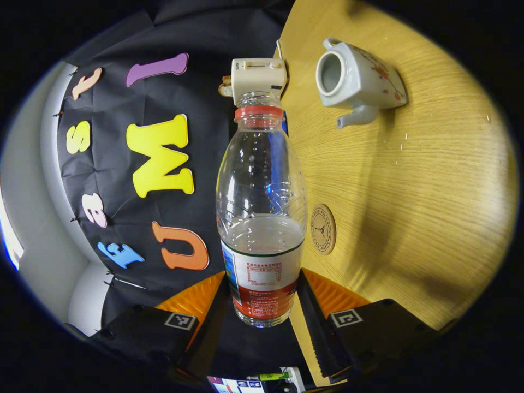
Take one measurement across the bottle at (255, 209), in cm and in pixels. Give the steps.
Real size ≈ 5.6 cm
Edges: (217, 212), (306, 206)
Size in the image = √((306 − 217)² + (212 − 206)²) = 89 px
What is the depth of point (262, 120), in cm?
9.7
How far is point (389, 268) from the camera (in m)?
0.137
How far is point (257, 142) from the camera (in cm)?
9.7
